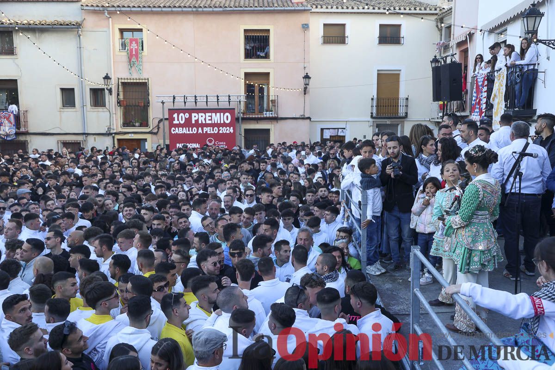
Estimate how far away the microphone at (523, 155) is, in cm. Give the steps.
Edge pixels: (512, 153), (538, 156)
Physical span across the view ≈ 25.1 cm
Apparent span = √((538 - 512)² + (156 - 153)²) = 26 px
Focal length ≈ 490 px
Distance from the camera = focal length × physical span / apparent span = 490 × 25.1 / 26 = 473.0 cm
